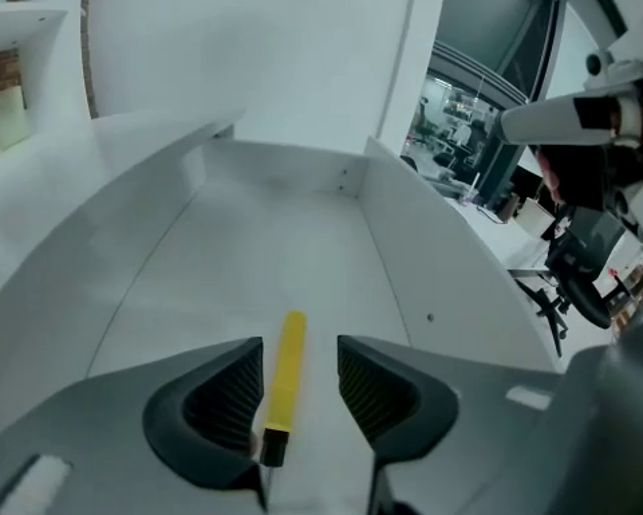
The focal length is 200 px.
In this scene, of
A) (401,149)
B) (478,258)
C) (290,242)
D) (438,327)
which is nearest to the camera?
(478,258)

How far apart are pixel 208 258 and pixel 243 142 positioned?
20.4 centimetres

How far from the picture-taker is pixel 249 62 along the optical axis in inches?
16.08

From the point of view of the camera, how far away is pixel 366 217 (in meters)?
0.33

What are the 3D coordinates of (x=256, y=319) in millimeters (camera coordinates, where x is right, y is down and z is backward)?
(-60, 59, -179)

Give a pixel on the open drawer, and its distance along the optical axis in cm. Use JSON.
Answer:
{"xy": [268, 236], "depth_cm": 25.7}

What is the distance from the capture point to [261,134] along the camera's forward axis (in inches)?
22.48

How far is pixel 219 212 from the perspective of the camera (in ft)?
0.89

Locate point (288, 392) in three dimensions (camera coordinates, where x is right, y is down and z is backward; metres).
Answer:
(-0.023, 0.099, -0.133)

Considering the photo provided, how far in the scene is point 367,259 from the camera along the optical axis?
0.869 ft

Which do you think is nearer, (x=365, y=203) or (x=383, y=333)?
(x=383, y=333)

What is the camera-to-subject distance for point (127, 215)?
144 mm

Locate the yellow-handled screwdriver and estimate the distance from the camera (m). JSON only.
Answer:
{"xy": [287, 364], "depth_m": 0.147}

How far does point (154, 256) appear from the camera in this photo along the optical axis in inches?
7.56

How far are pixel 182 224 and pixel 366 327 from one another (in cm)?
26.3

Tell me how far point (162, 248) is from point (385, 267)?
0.28 meters

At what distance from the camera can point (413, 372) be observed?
0.194ft

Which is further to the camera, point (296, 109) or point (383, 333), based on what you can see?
point (296, 109)

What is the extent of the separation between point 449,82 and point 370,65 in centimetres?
61.3
